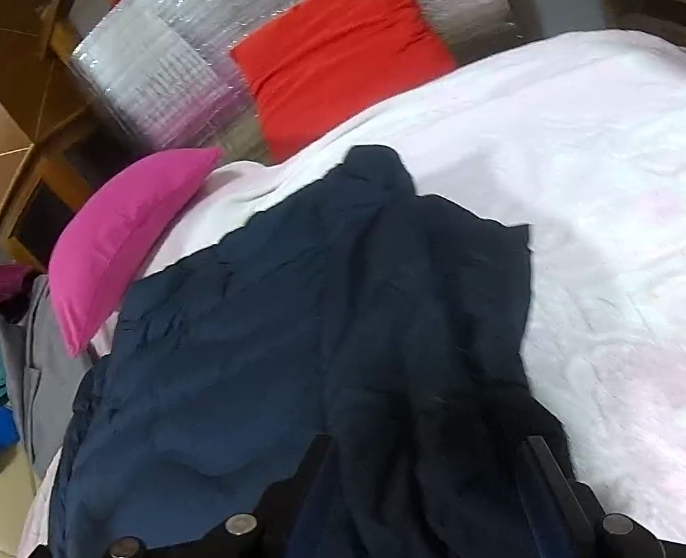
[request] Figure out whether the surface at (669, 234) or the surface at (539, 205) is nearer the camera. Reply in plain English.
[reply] The surface at (669, 234), I think.
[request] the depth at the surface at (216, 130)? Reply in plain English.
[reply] Somewhere near 1.036 m.
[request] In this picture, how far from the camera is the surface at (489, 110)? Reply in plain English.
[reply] Close to 0.421 m.
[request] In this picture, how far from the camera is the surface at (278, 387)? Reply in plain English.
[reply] 0.200 m or so.
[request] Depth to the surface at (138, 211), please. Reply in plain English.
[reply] Its depth is about 0.600 m.
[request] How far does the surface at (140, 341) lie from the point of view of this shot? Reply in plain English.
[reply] Around 0.334 m.
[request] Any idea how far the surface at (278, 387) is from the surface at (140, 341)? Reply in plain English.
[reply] Around 0.201 m.
